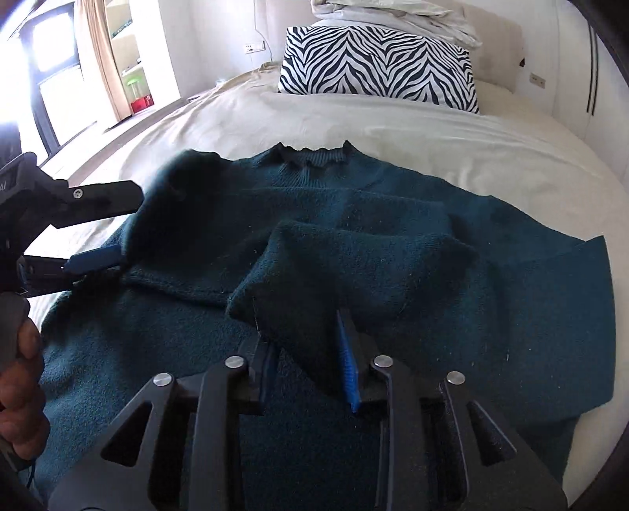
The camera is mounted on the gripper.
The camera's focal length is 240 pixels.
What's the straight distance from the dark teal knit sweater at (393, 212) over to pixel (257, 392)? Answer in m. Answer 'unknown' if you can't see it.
0.170
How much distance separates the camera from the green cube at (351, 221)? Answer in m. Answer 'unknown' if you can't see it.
unknown
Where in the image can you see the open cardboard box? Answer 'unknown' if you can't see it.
unknown
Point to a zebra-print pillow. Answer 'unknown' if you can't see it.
(377, 67)
